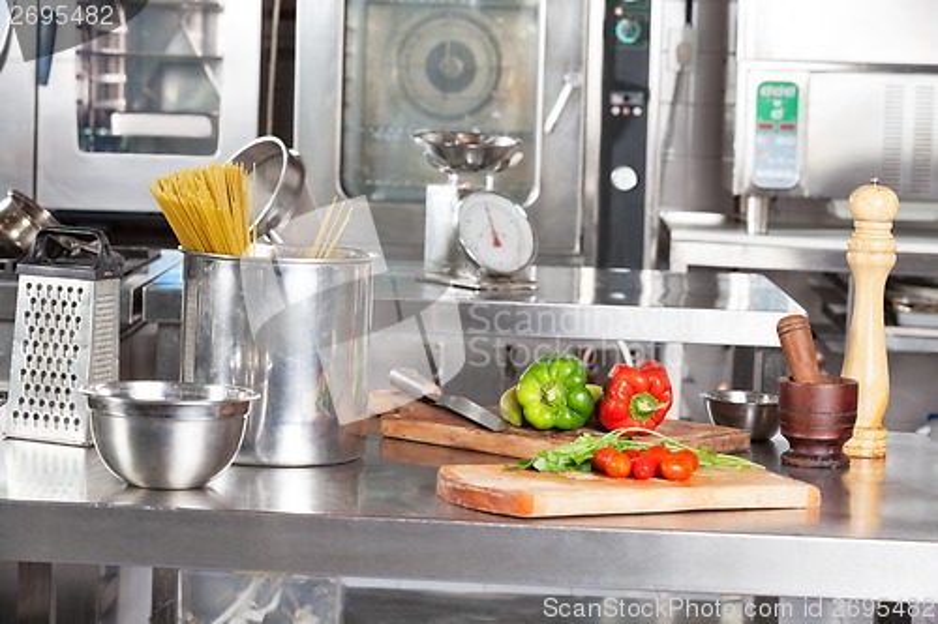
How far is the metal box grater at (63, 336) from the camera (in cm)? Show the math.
Edges: (76, 227), (56, 444)
Real size ≈ 27.4 cm
Size in pixels = sqrt((76 - 56)^2 + (444 - 227)^2) = 218 px
Focal length ≈ 1620 px
Distance from the camera = focal length * real size / size in pixels = 1620 * 27.4 / 218 = 203.6 cm
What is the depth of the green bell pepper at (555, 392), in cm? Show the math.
Edges: (516, 398), (595, 398)
Real size ≈ 10.8 cm
Size in pixels = 595 - 516 = 79 px
Distance from the camera = focal length * real size / size in pixels = 1620 * 10.8 / 79 = 221.5 cm
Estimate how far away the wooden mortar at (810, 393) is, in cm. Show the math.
Edges: (804, 316), (808, 468)
Real size ≈ 19.5 cm
Size in pixels = sqrt((808 - 804)^2 + (468 - 316)^2) = 152 px
Distance from the camera = focal length * real size / size in pixels = 1620 * 19.5 / 152 = 207.8 cm
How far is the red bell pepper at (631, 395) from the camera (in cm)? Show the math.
Edges: (600, 400), (672, 400)
Real size ≈ 9.9 cm
Size in pixels = 672 - 600 = 72 px
Distance from the camera = focal length * real size / size in pixels = 1620 * 9.9 / 72 = 222.8 cm
